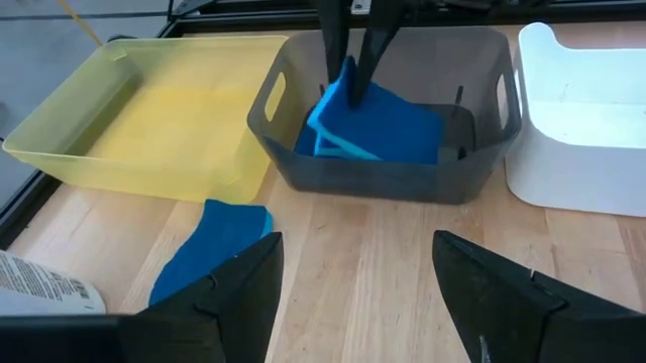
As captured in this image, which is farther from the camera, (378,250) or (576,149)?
(378,250)

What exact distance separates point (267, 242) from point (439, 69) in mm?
271

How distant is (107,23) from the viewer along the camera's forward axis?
2.716m

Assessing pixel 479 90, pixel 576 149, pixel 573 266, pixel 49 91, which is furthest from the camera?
pixel 49 91

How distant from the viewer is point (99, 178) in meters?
0.324

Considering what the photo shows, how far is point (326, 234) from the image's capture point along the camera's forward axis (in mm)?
279

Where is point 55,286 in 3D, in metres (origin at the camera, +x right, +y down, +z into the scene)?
(-0.197, 0.074, 0.235)

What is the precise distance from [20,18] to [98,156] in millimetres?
3950

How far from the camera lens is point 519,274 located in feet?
0.238

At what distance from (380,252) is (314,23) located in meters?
0.353

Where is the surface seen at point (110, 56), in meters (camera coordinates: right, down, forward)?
(-0.272, -0.162, 0.409)

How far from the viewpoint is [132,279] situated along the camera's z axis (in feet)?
0.927

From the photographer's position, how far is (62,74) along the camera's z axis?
228.8 centimetres

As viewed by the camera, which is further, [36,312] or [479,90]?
[479,90]

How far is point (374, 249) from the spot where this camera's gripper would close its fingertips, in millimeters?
161

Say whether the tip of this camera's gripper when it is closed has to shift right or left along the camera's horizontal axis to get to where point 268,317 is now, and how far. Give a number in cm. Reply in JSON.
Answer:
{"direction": "left", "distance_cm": 2.6}

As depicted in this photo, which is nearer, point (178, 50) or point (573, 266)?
point (573, 266)

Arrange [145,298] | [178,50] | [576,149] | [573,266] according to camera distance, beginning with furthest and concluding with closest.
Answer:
[178,50] > [145,298] > [573,266] > [576,149]

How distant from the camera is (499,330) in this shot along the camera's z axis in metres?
0.072

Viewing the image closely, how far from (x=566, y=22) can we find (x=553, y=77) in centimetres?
15.7

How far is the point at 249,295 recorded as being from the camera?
0.242 ft

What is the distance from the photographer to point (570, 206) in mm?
250

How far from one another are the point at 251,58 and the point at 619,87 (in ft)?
1.205

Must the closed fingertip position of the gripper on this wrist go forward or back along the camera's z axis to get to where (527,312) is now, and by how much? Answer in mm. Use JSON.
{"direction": "back", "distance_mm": 46}

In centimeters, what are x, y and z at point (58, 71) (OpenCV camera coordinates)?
(-192.7, -81.9, 232.7)

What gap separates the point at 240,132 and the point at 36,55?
3189 mm

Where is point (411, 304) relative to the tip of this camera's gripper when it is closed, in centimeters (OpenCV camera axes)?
(5.1, 6.7, 12.5)
